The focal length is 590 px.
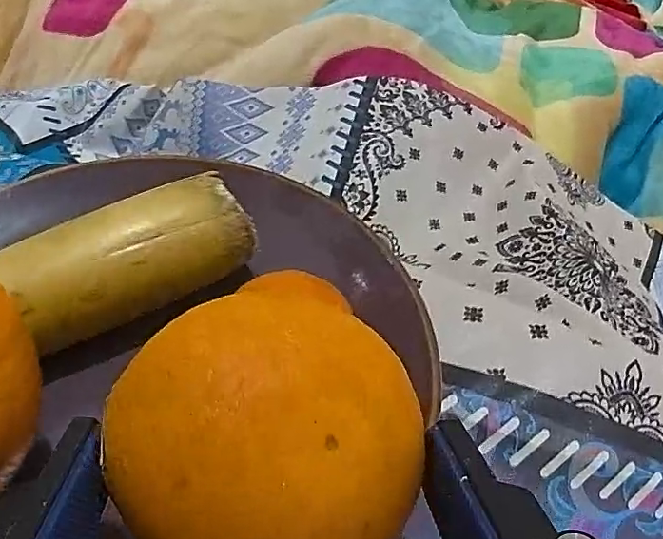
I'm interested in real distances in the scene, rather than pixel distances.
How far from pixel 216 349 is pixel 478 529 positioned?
5.4 cm

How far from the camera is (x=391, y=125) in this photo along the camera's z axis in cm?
31.2

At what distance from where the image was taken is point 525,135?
13.68 inches

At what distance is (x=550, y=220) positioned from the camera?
0.27 m

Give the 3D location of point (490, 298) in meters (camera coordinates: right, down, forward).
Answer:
(0.054, 0.010, 0.196)

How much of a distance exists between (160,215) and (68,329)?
0.145ft

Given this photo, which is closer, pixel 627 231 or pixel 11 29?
pixel 627 231

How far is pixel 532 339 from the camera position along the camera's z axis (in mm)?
180

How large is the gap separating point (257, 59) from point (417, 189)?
0.15 meters

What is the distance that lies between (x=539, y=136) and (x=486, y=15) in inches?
7.42

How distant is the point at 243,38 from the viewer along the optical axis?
0.42 metres

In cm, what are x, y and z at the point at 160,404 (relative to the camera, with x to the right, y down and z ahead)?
(-2.9, 2.3, 9.5)

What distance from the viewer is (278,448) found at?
0.298 feet

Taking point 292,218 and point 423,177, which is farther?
point 423,177

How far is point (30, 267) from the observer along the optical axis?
15.4 cm

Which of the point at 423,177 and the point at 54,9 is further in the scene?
the point at 54,9

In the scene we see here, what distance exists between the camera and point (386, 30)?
356mm

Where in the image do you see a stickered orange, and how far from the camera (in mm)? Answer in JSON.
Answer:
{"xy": [266, 448], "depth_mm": 90}
